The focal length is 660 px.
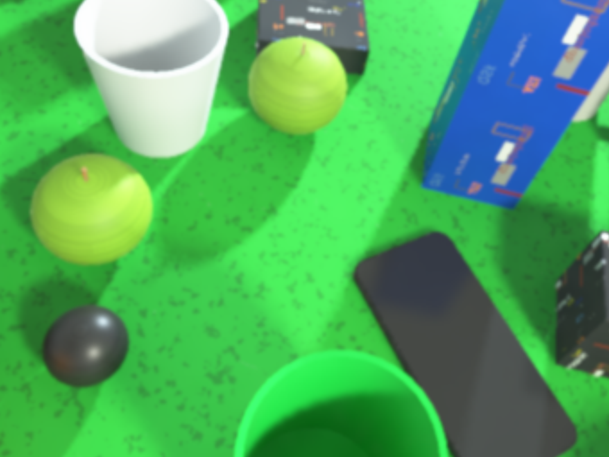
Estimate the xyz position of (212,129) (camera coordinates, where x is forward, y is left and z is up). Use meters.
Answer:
(0.492, 0.066, 0.073)

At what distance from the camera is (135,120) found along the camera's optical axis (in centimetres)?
43.4

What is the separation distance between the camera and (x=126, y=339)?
14.85 inches

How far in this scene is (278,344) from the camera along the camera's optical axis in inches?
16.26

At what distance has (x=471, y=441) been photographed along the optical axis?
38.6 cm

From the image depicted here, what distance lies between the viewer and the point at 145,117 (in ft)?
1.403

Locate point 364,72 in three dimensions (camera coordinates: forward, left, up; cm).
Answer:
(53.7, -5.0, 12.9)

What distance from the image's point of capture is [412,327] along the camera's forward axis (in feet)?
1.374

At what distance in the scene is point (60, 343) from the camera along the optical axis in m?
0.360

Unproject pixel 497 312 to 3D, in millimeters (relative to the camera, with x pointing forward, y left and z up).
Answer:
(430, -126, -55)

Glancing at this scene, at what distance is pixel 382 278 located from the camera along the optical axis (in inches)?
17.10

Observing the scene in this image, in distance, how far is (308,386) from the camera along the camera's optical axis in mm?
323
